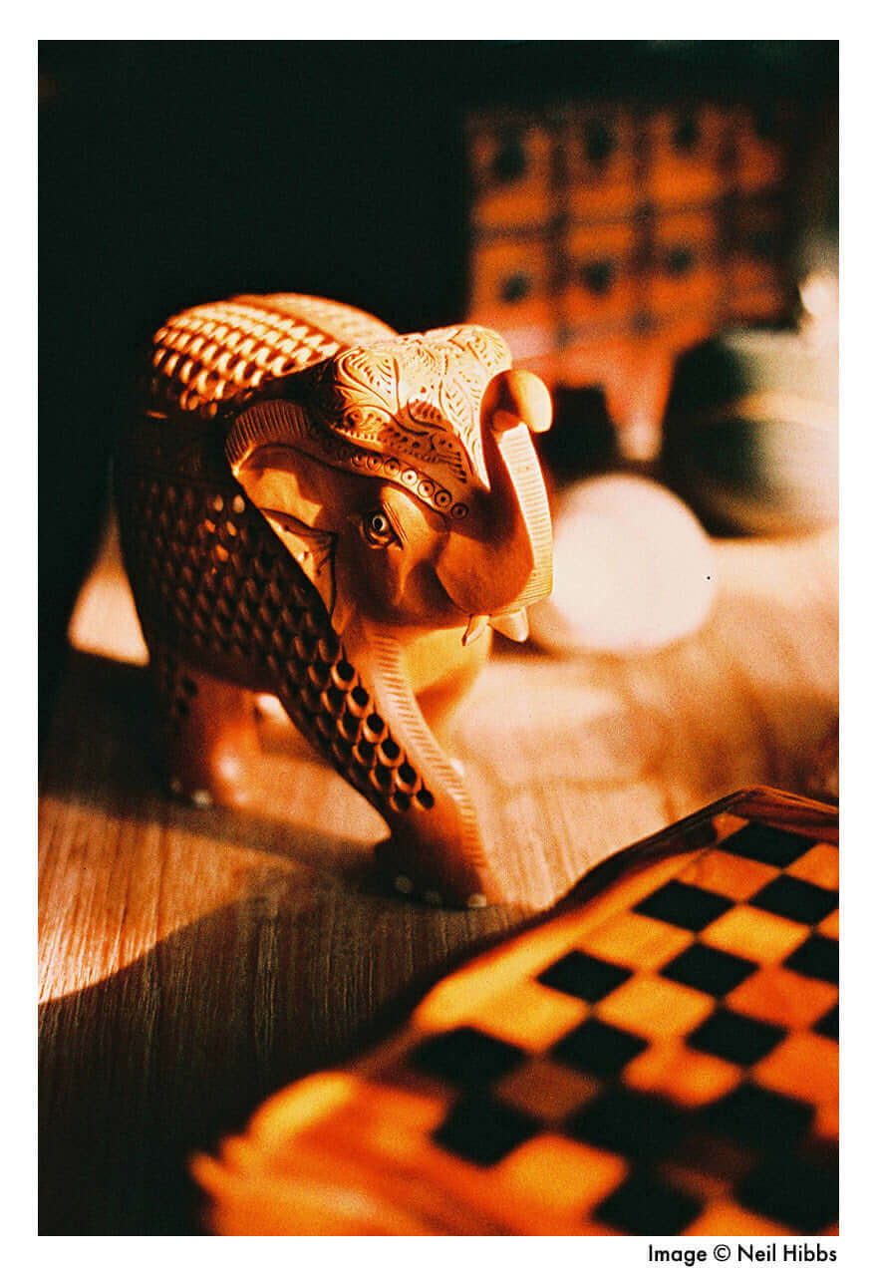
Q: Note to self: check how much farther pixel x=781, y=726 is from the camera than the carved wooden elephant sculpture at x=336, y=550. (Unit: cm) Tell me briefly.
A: My estimate is 9.5 centimetres.
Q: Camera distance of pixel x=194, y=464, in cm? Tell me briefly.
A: About 43.7 centimetres from the camera.
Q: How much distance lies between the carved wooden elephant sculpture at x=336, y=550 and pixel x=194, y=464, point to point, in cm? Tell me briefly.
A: Approximately 4.1 centimetres.
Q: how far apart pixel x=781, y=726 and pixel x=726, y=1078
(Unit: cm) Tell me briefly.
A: I'd say 17.7 centimetres.
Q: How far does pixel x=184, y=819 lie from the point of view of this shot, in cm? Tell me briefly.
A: Looks like 47.4 centimetres.
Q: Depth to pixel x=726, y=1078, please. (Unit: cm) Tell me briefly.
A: That's 34.9 centimetres.
